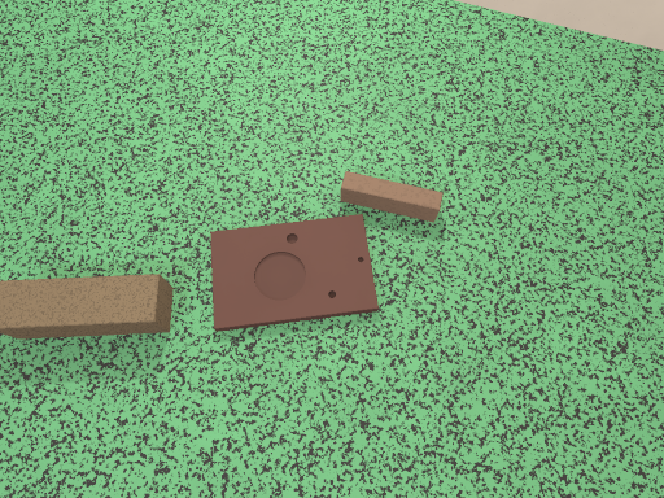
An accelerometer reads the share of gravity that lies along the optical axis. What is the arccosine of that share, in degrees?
22
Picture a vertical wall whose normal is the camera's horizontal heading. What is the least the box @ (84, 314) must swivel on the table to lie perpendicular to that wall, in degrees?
87
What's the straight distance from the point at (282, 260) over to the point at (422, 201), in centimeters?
14
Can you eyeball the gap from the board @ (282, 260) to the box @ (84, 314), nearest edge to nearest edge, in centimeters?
4
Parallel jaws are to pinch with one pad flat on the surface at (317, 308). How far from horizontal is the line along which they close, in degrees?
88
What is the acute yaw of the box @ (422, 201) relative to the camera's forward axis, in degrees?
76
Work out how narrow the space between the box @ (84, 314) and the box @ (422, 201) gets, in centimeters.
18
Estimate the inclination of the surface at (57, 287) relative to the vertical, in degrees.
90
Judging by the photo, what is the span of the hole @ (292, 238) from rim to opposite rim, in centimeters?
1
